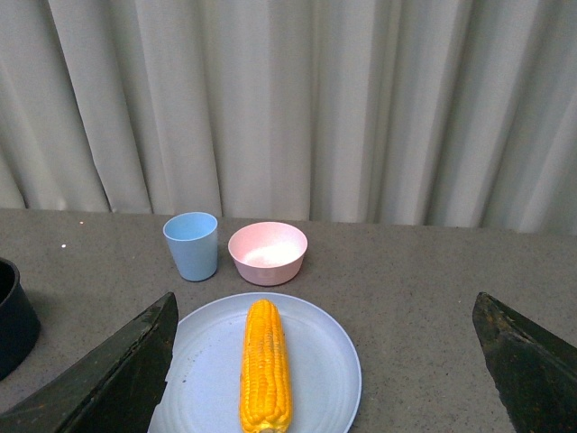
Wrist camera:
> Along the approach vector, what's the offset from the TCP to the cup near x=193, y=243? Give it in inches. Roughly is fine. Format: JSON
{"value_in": 13}
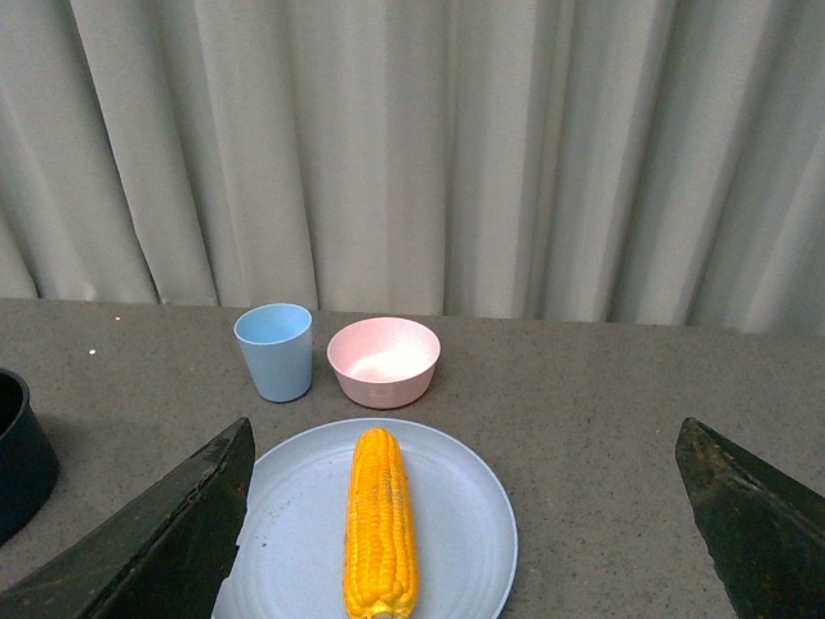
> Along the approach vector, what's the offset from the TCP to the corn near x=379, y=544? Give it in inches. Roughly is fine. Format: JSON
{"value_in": 6}
